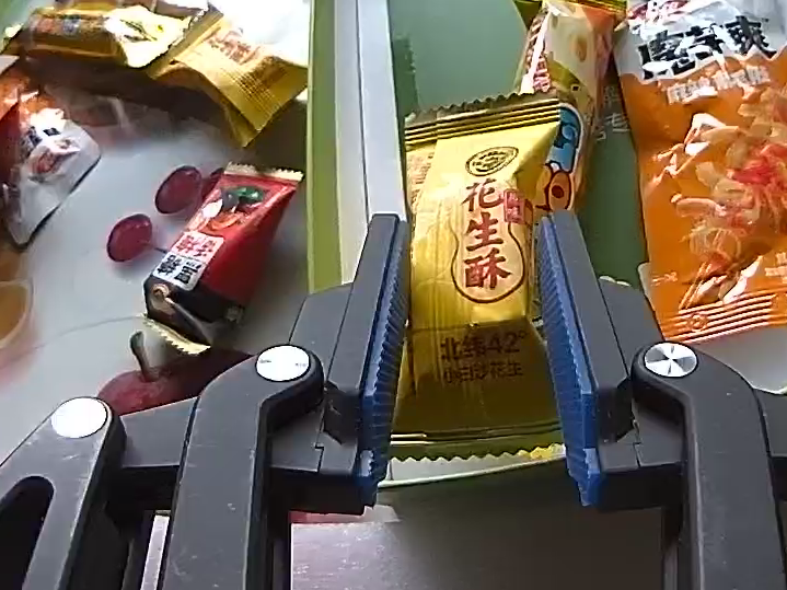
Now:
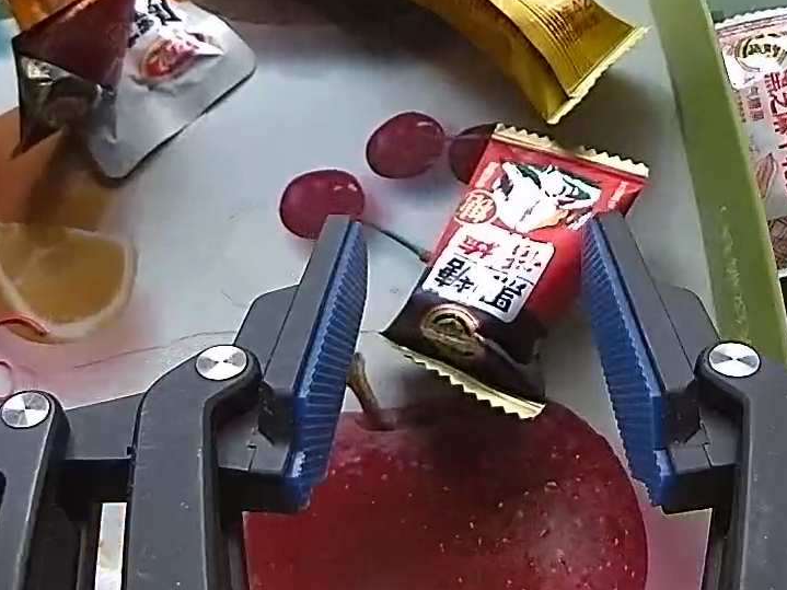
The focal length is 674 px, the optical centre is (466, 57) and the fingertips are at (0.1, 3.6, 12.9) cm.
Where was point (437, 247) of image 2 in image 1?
[168, 250]
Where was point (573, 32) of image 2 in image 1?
[261, 85]
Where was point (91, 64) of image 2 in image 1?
[0, 171]
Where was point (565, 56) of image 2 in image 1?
[253, 104]
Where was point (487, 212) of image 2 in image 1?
[199, 223]
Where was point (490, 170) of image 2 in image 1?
[212, 195]
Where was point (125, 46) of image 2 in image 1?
[21, 156]
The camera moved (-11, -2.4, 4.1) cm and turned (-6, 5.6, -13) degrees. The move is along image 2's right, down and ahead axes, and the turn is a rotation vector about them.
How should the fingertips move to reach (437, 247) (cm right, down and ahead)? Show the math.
Match in image 1: (168, 250)
Lens distortion: too large to triangulate
Estimated depth ≈ 13.7 cm
Right of the camera = (x - centre x) * depth / focal length = (437 - 466) * 13.7 / 674 = -0.6 cm
Down from the camera = (y - centre y) * depth / focal length = (247 - 57) * 13.7 / 674 = 3.9 cm
From the fingertips = (right, down, depth) - fingertips = (-0.6, 3.9, 13.7) - (0.1, 3.6, 12.9) = (-0.7, 0.3, 0.8) cm
Between the fingers? maybe
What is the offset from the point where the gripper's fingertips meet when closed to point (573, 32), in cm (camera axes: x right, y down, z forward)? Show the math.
Match in image 1: (261, 85)
Lens distortion: small
Without the rotation = (261, 85) rotated by (6, -5.6, 13) degrees = (193, -42)
Parallax in x = 193 - 573 = -380 px
Pixels from centre = 193 - 466 = -273 px
Depth = (focal length * move right - pixels from centre * move ahead) / parallax = (674 * (-11) - (-273) * 4.1) / (-380) = (-7414 - (-1119.3)) / (-380) = -6294.7 / (-380) = 16.6 cm
Right of the camera = (x - centre x) * depth / focal length = (573 - 466) * 16.6 / 674 = 2.6 cm
Down from the camera = (y - centre y) * depth / focal length = (32 - 57) * 16.6 / 674 = -0.6 cm
From the fingertips = (right, down, depth) - fingertips = (2.6, -0.6, 16.6) - (0.1, 3.6, 12.9) = (2.5, -4.2, 3.7) cm
Between the fingers? no
